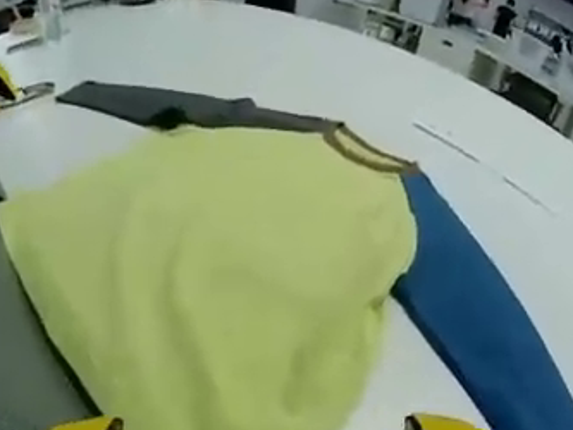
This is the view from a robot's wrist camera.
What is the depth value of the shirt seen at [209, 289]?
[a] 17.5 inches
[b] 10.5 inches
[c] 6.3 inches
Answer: [b]
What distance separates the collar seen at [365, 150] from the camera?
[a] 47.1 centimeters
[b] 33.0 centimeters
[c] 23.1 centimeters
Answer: [a]
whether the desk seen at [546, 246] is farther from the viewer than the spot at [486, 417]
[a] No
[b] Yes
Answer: [b]
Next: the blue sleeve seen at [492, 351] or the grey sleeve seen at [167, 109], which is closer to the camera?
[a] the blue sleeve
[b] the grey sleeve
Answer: [a]
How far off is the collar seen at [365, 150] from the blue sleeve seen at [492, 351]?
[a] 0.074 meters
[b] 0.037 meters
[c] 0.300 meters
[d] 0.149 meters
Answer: [c]
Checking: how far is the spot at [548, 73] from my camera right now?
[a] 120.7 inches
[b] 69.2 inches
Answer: [b]
